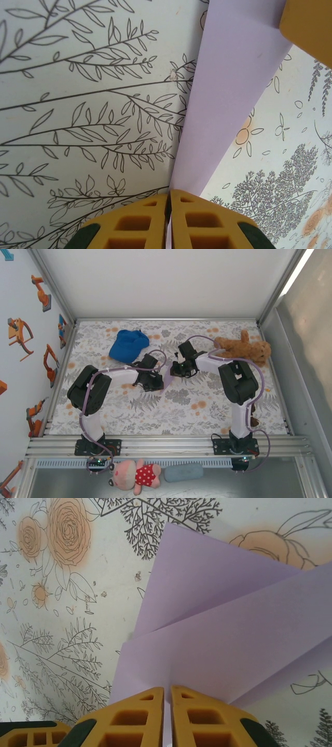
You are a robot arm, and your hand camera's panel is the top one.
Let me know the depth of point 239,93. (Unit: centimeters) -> 9.4 centimeters.
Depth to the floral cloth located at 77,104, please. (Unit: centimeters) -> 6.3 centimeters.
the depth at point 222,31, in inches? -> 3.1 inches.
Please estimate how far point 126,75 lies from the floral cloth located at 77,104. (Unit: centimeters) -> 1.8 centimeters.
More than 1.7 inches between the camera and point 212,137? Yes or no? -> Yes.
